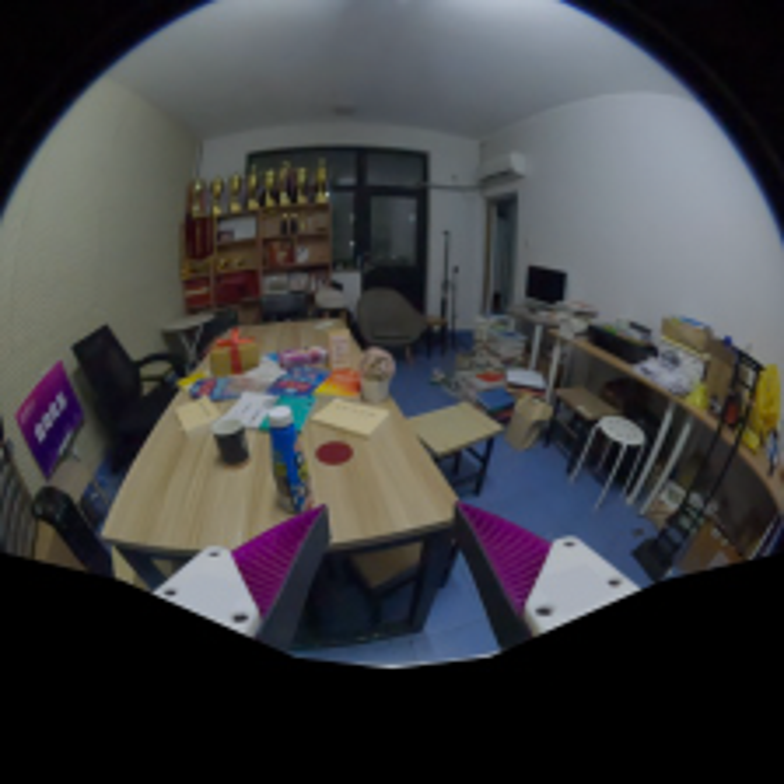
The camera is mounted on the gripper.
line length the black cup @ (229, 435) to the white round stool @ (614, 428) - 181.4 centimetres
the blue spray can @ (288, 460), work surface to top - 21.6 centimetres
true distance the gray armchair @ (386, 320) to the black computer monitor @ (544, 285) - 169.3 centimetres
